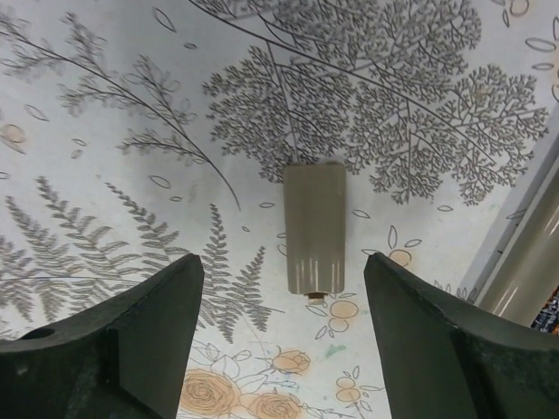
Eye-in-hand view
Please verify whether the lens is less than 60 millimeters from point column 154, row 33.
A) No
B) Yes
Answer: A) No
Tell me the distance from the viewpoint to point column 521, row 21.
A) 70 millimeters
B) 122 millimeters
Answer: B) 122 millimeters
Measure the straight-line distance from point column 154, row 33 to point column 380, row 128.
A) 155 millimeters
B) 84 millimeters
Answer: B) 84 millimeters
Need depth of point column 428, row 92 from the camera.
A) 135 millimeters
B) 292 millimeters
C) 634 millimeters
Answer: A) 135 millimeters
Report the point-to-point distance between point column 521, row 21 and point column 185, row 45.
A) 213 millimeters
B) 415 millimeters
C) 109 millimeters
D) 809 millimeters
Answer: C) 109 millimeters
